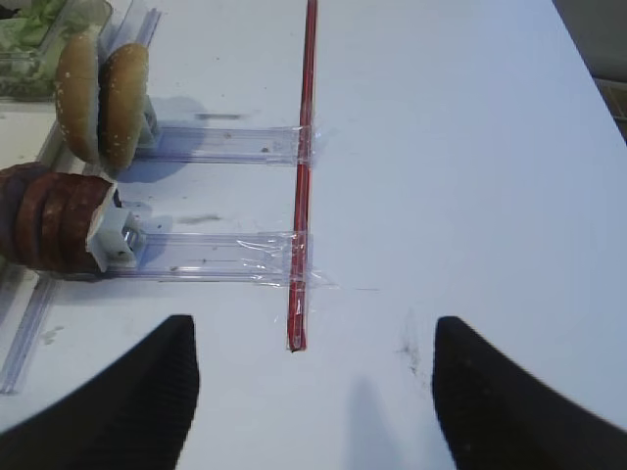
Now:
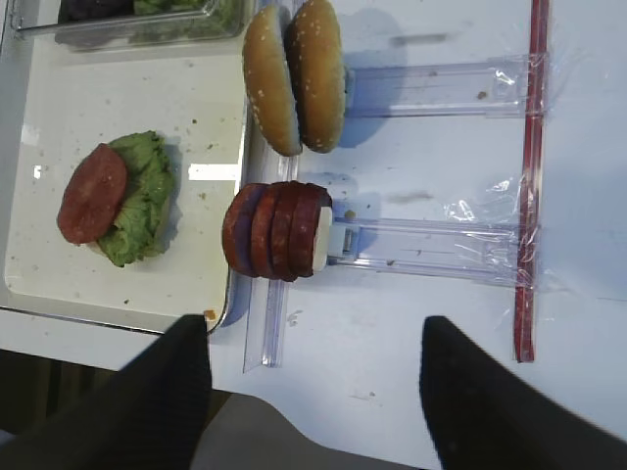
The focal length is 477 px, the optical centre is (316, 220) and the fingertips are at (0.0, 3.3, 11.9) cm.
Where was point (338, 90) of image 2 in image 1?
[140, 89]
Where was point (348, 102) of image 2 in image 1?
[153, 143]
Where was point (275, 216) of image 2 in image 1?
[55, 188]
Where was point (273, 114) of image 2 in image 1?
[75, 91]
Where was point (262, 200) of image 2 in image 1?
[45, 175]
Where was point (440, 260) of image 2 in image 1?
[223, 267]
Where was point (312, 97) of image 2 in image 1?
[115, 93]
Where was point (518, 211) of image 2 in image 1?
[292, 227]
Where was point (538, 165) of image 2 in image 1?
[307, 196]
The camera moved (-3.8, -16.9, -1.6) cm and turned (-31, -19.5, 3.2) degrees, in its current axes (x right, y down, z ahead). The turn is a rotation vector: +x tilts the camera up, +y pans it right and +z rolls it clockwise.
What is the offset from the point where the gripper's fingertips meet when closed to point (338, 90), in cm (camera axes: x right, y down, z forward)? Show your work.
Same point in image 1: (140, 89)
Lens distortion: small
With the camera's turn undone = (140, 89) rotated by (31, 19.5, -3.2) degrees = (265, -241)
Parallax in y = -241 - 90 = -331 px
Pixels from centre = -241 - 220 = -461 px
Depth = (focal length × move down - pixels from centre × move ahead) / parallax = (477 × (-16.9) - (-461) × (-1.6)) / (-331) = (-8061.3 - 737.6) / (-331) = -8798.9 / (-331) = 26.6 cm
Right of the camera = (x - centre x) × depth / focal length = (338 - 316) × 26.6 / 477 = 1.2 cm
Down from the camera = (y - centre y) × depth / focal length = (90 - 220) × 26.6 / 477 = -7.2 cm
Offset = (right, down, depth) - fingertips = (1.2, -7.2, 26.6) - (0.0, 3.3, 11.9) = (1.2, -10.5, 14.7) cm
Would the fingertips close on that exact spot? no
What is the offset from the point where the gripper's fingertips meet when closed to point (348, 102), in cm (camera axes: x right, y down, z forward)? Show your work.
Same point in image 1: (153, 143)
Lens distortion: small
With the camera's turn undone = (153, 143) rotated by (31, 19.5, -3.2) degrees = (292, -159)
Parallax in y = -159 - 102 = -261 px
Pixels from centre = -159 - 220 = -379 px
Depth = (focal length × move down - pixels from centre × move ahead) / parallax = (477 × (-16.9) - (-379) × (-1.6)) / (-261) = (-8061.3 - 606.4) / (-261) = -8667.7 / (-261) = 33.2 cm
Right of the camera = (x - centre x) × depth / focal length = (348 - 316) × 33.2 / 477 = 2.2 cm
Down from the camera = (y - centre y) × depth / focal length = (102 - 220) × 33.2 / 477 = -8.2 cm
Offset = (right, down, depth) - fingertips = (2.2, -8.2, 33.2) - (0.0, 3.3, 11.9) = (2.2, -11.5, 21.3) cm
Would the fingertips close on that exact spot? no
